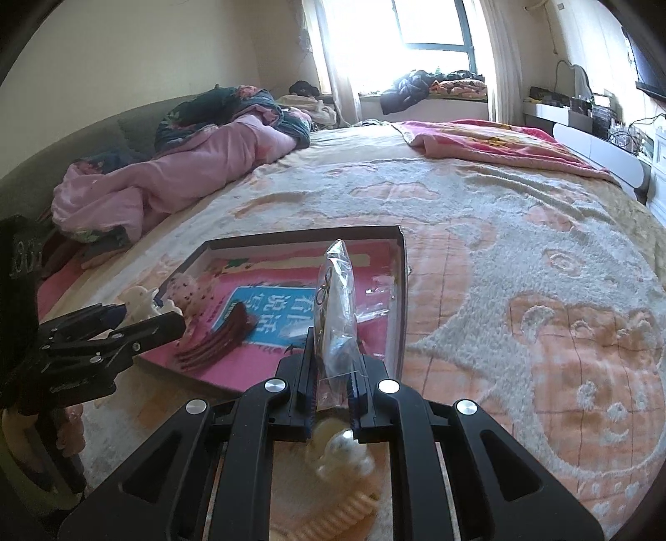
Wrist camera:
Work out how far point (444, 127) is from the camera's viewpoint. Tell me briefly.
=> Measured from the camera, point (444, 127) is 99.4 centimeters away.
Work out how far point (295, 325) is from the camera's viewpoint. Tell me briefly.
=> Measured from the camera, point (295, 325) is 24.4 centimeters away.
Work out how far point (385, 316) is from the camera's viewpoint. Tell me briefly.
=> Measured from the camera, point (385, 316) is 23.4 centimeters away.
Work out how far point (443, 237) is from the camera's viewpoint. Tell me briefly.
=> Measured from the camera, point (443, 237) is 32.7 centimeters away.
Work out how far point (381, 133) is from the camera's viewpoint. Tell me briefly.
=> Measured from the camera, point (381, 133) is 113.2 centimeters away.
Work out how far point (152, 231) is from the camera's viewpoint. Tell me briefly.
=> Measured from the camera, point (152, 231) is 61.4 centimeters away.
